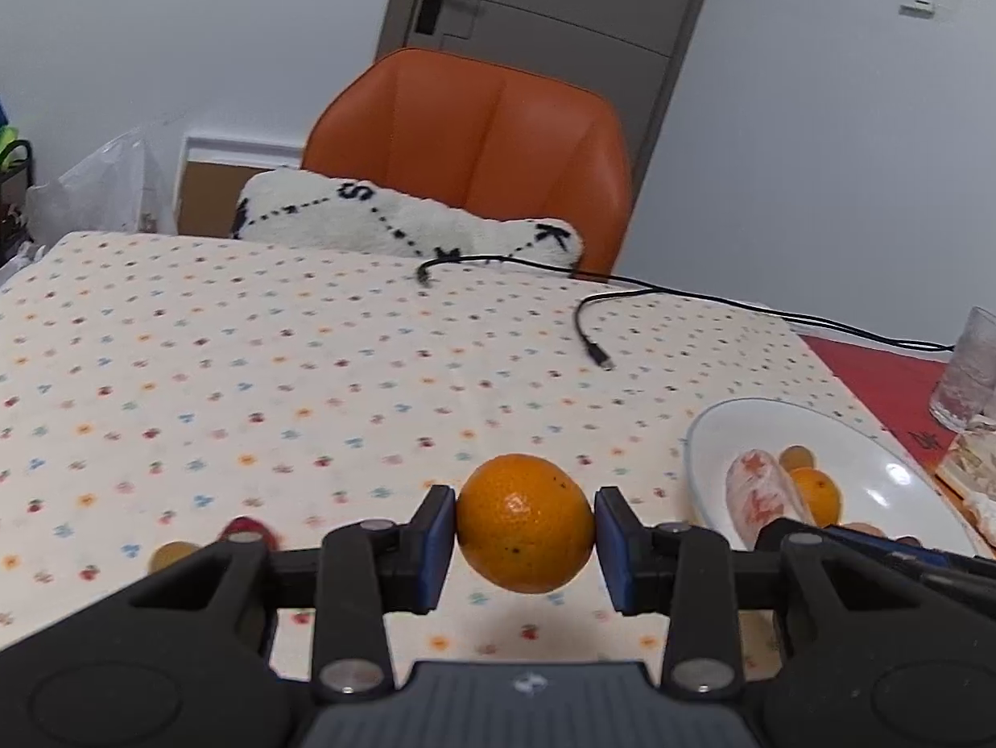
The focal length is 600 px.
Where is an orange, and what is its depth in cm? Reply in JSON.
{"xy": [526, 530], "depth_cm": 13.7}
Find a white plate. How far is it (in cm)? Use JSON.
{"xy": [885, 494], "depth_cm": 33.6}
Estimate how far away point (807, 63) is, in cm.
116.3
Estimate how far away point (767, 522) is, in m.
0.170
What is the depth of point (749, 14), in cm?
134.6
